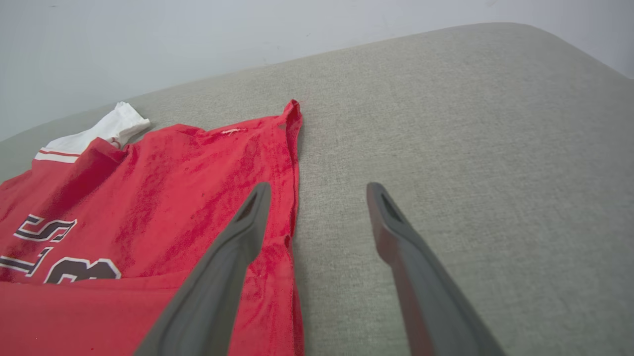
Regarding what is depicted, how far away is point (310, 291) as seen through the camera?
0.150 metres

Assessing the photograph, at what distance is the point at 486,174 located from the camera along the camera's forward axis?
177mm

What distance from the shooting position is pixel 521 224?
0.151 m

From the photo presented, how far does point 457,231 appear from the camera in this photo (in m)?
0.156

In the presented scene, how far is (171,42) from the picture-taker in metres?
0.517

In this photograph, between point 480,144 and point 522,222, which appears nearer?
point 522,222

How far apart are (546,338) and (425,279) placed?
0.117 m

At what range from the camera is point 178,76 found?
1.881 ft

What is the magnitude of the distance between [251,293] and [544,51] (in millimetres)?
396

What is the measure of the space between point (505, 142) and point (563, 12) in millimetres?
547

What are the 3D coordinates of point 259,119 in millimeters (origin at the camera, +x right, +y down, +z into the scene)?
(-60, -59, 257)

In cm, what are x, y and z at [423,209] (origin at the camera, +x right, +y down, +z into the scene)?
(7.4, 2.4, 16.8)

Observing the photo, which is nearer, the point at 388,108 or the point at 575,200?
the point at 575,200

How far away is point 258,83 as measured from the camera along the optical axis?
1.128 feet

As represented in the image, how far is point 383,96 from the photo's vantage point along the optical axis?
25.7 cm

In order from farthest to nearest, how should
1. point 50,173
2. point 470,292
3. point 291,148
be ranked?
point 50,173 → point 291,148 → point 470,292

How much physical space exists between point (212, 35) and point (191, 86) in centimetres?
18.7

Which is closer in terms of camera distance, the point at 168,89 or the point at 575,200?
the point at 575,200

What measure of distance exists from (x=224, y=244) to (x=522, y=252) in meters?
0.169

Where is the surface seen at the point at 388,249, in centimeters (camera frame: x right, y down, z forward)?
(2.4, 2.5, 8.1)

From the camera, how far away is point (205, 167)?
0.751 ft

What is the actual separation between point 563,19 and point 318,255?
0.714 meters

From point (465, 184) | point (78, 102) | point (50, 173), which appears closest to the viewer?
point (465, 184)
